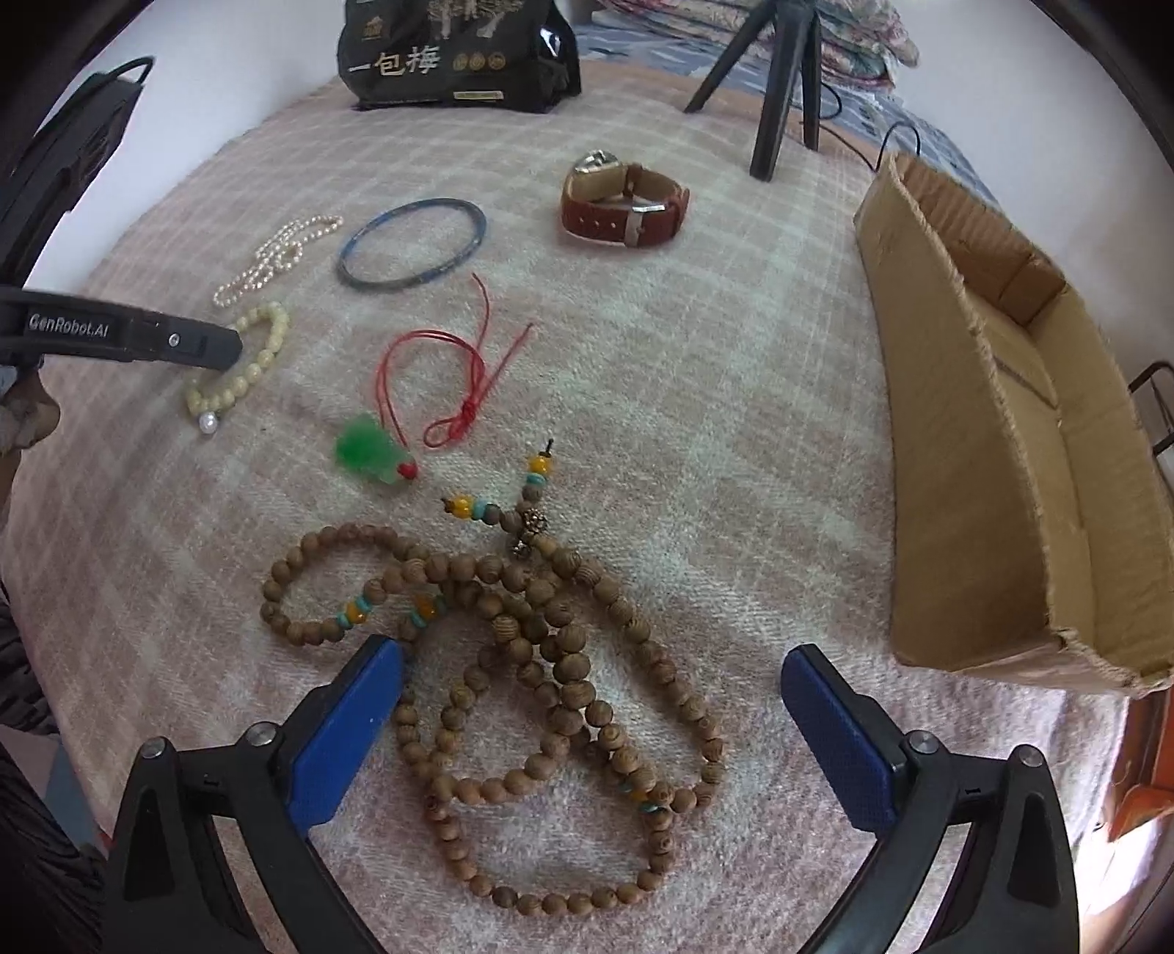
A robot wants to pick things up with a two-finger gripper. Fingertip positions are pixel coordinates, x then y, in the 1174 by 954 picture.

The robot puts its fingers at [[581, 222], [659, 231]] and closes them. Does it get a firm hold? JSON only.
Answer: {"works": false, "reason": "too_narrow"}

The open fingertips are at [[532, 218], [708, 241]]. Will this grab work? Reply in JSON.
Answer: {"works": true}

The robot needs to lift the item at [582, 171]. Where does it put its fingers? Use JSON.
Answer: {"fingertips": [[542, 199], [710, 220]]}

